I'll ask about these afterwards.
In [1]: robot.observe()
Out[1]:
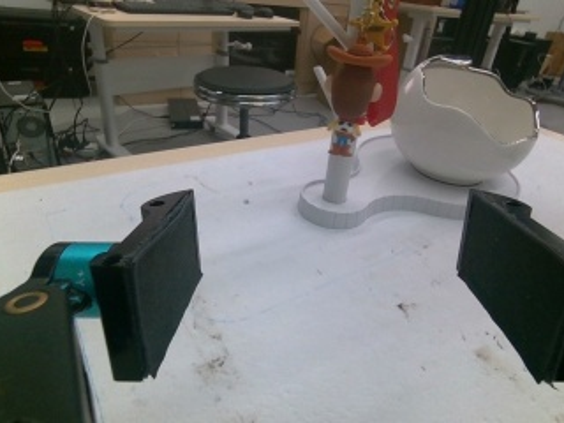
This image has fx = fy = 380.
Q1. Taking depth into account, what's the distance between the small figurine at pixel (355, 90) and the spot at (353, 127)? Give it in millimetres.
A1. 27

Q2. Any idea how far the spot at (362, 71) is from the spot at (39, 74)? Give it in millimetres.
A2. 2602

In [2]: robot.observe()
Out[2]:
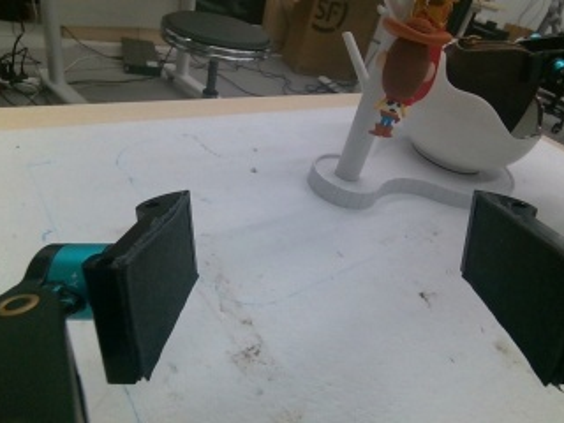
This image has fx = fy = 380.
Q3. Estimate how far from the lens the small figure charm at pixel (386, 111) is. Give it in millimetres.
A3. 238

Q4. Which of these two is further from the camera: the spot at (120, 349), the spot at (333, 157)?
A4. spot at (333, 157)

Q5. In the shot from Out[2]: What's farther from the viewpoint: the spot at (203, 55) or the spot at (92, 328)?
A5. spot at (203, 55)

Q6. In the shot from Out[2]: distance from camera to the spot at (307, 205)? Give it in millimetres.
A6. 286

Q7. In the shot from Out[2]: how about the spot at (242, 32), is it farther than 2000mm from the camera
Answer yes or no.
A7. No

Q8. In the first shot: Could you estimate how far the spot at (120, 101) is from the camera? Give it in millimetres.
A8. 2349

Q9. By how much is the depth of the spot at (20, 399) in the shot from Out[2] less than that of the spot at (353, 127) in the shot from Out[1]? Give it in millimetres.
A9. 213

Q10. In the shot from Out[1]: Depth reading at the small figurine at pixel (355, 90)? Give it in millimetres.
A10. 240

